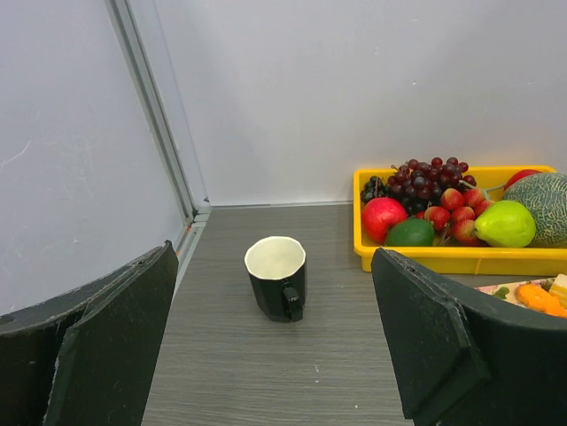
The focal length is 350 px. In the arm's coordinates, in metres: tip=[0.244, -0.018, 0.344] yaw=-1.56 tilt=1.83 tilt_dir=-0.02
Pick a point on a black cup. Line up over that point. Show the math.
Black cup: at (276, 261)
Where the gripper would land: below the picture
Error right in the picture ~ -0.034 m
Error up in the picture ~ 0.268 m
Picture right, in the arm's axes = (cos(yaw), sin(yaw)) = (cos(-1.56), sin(-1.56)) = (0.011, -1.000)
Picture up, in the arm's axes = (-sin(yaw), cos(yaw)) = (1.000, 0.011)
Move = error right * picture right + error up * picture up = -0.034 * (0.011, -1.000) + 0.268 * (1.000, 0.011) = (0.268, 0.037) m
Goal = tip + move = (0.244, -0.018) + (0.268, 0.037) = (0.512, 0.019) m
Length of the move = sqrt(0.268**2 + 0.037**2) = 0.271 m
Lined up already (within 0.02 m)? 0.271 >= 0.02, so no
